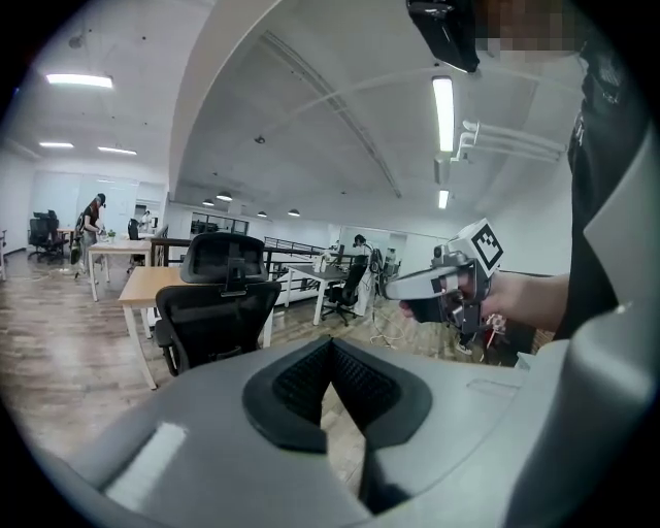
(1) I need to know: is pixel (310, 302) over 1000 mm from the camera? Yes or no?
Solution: Yes.
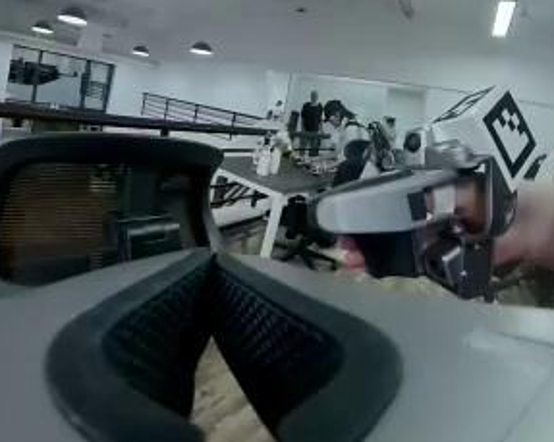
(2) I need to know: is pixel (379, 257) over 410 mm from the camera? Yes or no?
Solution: No.
